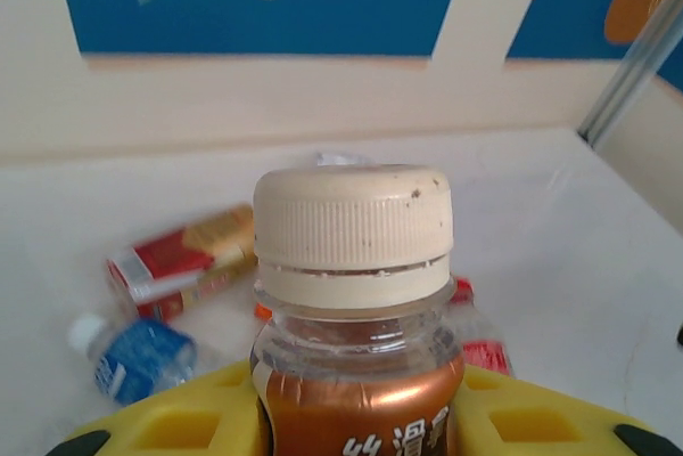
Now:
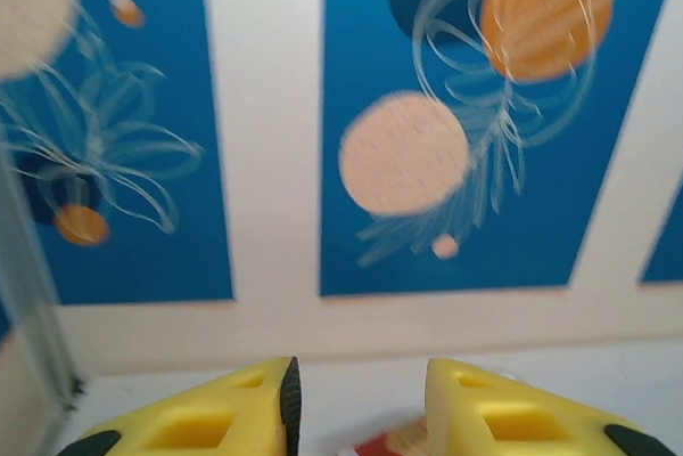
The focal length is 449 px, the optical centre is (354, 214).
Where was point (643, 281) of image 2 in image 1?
[509, 57]
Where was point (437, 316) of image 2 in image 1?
[267, 92]
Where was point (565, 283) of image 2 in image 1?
[429, 53]
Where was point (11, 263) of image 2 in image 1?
out of view
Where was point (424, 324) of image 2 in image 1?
[250, 104]
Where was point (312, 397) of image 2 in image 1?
[92, 199]
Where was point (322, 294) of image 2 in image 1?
[84, 51]
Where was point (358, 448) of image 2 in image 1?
[139, 247]
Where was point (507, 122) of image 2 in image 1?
out of view
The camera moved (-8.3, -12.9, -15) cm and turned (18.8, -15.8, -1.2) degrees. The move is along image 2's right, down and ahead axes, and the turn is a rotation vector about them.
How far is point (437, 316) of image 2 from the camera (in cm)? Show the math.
Match in image 1: (267, 92)
Lens distortion: small
Corrected for the turn = (267, 92) rotated by (-18.8, 15.8, 1.2) degrees = (395, 243)
Parallax in y = 243 - 316 = -73 px
Pixels from centre = 243 - 214 = 29 px
Depth = (focal length × move down - pixels from centre × move ahead) / parallax = (449 × (-12.9) - 29 × (-15)) / (-73) = (-5792.1 - (-435)) / (-73) = -5357.1 / (-73) = 73.4 cm
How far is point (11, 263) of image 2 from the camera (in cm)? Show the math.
Match in image 1: out of view, so can't triangulate
Estimated depth ≈ 57.0 cm
